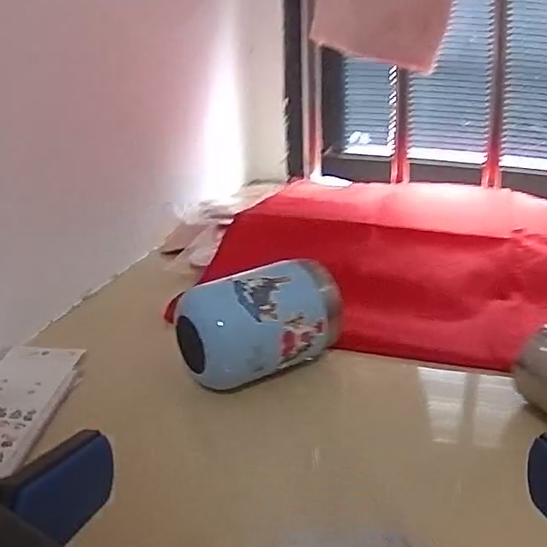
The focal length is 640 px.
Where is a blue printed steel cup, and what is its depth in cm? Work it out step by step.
Position in the image: (256, 323)
Edge pixels: (180, 348), (339, 295)
Span in the image = sqrt((339 - 180)**2 + (348 - 295)**2) = 168 px
Real span ~ 13.1 cm
Distance = focal length * real span / span in the image = 640 * 13.1 / 168 = 49.9 cm
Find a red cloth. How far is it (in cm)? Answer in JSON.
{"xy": [441, 273], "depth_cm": 63.3}
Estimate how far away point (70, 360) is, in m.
0.522
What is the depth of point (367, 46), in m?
0.746
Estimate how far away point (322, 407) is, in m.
0.472
